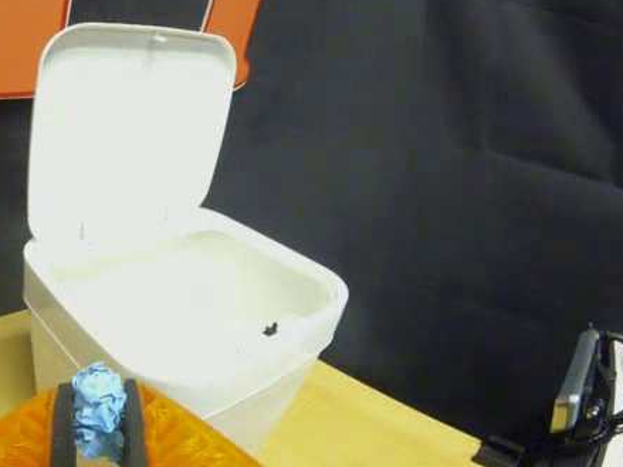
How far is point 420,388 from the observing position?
919 millimetres

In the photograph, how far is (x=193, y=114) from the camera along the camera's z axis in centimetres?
38.0

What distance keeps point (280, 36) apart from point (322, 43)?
5.33 inches

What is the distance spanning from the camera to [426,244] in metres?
0.887

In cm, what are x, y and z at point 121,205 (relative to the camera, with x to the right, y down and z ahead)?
(-16.1, -2.7, 36.1)

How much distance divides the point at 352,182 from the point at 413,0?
436mm

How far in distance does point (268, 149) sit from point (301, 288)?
479 mm

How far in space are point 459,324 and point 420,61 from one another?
56.7 centimetres

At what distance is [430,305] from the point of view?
0.892 metres

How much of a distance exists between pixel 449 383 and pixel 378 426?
16.13 inches

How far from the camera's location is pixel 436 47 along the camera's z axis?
0.828 m

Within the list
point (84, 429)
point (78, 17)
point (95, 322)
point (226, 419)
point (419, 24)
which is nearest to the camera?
point (84, 429)

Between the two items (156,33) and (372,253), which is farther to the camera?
(372,253)

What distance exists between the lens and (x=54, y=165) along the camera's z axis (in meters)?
0.285

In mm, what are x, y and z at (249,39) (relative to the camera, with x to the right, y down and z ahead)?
(-71, -318, 610)

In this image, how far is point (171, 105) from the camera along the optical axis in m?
0.354

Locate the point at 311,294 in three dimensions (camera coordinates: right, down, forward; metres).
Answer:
(0.002, 0.057, 0.385)

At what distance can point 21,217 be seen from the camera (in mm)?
435

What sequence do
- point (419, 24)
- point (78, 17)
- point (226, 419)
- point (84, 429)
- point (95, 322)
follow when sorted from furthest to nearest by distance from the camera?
1. point (419, 24)
2. point (78, 17)
3. point (226, 419)
4. point (95, 322)
5. point (84, 429)

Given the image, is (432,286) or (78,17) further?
(432,286)

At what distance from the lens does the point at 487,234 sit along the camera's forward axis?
2.755ft

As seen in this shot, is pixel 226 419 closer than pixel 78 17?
Yes

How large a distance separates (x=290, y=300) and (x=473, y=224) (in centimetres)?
56.6
